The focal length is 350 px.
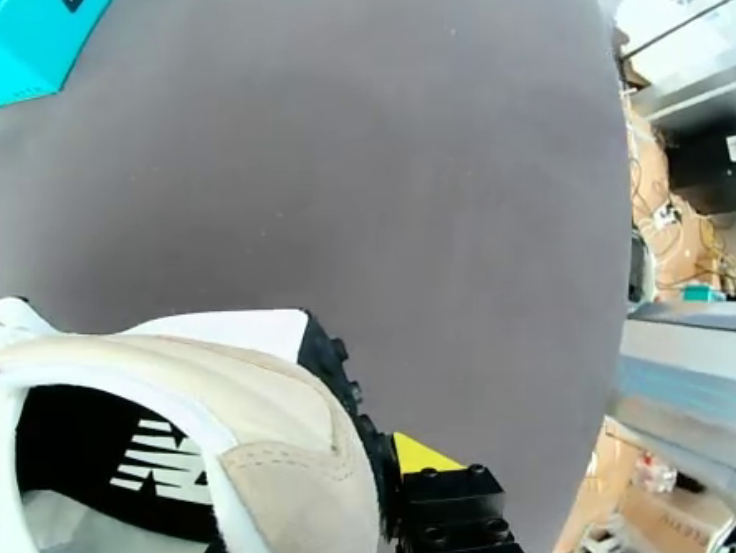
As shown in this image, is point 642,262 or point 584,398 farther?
point 642,262

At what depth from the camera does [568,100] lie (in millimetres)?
313

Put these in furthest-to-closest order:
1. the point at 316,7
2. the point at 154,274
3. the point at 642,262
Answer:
the point at 642,262
the point at 316,7
the point at 154,274

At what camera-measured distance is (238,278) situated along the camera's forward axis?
0.250 metres

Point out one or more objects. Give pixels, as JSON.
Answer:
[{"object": "black insole", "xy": [70, 434]}, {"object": "white logo", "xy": [152, 456]}]

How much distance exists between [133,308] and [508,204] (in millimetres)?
330

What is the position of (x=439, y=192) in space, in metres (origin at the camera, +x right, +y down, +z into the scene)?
(0.058, -0.069, 0.280)

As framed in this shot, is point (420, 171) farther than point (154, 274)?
Yes

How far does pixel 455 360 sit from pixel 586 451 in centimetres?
22.4

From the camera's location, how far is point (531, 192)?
29.8 centimetres

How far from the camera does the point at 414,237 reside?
275mm

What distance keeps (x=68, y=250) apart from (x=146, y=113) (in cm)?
13.6

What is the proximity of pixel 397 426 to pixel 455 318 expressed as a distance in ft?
0.332

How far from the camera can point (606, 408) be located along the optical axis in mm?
316

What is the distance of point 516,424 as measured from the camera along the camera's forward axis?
29.2 cm

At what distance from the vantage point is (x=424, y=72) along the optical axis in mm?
281

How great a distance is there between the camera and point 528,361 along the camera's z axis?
0.965ft

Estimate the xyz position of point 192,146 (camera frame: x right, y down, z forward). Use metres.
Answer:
(-0.140, -0.107, 0.243)
